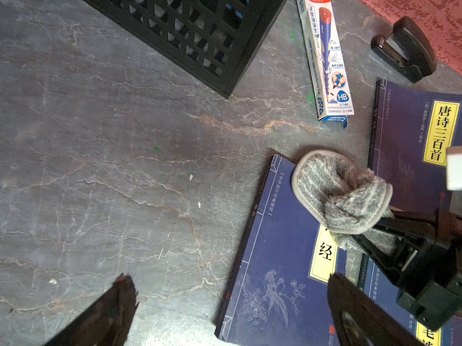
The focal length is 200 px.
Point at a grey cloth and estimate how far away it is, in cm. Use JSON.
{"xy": [345, 196], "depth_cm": 21.2}
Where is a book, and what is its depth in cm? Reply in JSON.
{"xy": [275, 313], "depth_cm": 20.9}
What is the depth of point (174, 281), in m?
0.19
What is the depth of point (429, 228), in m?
0.18
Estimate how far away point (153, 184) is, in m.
0.20
